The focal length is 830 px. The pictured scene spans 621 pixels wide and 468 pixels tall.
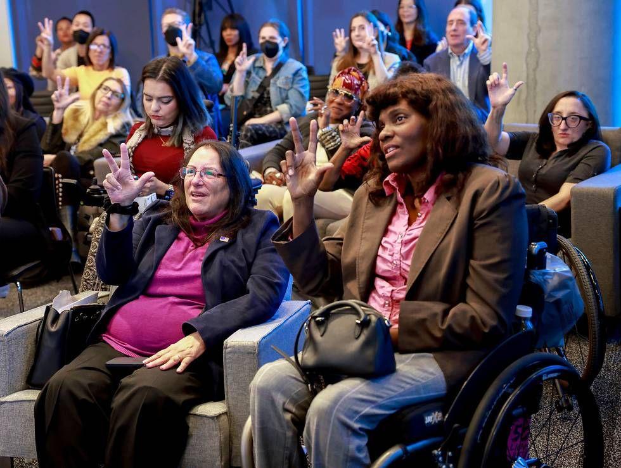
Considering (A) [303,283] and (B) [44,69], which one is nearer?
(A) [303,283]

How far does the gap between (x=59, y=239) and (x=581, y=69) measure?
2959 millimetres

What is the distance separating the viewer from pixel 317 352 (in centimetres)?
195

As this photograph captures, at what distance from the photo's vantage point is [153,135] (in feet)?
12.1

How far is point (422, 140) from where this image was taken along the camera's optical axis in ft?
7.07

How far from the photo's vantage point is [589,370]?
2980 mm

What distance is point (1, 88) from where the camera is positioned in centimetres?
373

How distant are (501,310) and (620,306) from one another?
1902mm

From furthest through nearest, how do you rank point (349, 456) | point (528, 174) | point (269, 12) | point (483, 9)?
point (269, 12), point (483, 9), point (528, 174), point (349, 456)

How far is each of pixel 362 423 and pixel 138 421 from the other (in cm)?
70

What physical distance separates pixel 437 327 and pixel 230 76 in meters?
5.57

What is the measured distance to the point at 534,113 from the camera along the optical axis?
190 inches

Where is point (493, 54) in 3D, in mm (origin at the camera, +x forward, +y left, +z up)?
(4980, -1098, 1081)

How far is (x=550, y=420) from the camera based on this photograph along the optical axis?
9.61ft

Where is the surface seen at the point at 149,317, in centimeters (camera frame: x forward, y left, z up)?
(255, 49, -26)

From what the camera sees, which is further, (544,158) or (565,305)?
(544,158)

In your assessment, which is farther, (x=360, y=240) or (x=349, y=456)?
(x=360, y=240)

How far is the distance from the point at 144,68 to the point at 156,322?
4.99 ft

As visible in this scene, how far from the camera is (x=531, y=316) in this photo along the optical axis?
210 cm

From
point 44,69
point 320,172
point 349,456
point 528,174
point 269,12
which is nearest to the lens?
point 349,456

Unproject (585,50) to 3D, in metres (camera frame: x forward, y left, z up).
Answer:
(4.62, -1.54, 1.02)

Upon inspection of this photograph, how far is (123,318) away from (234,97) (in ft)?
10.7

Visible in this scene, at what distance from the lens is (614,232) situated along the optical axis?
3529mm
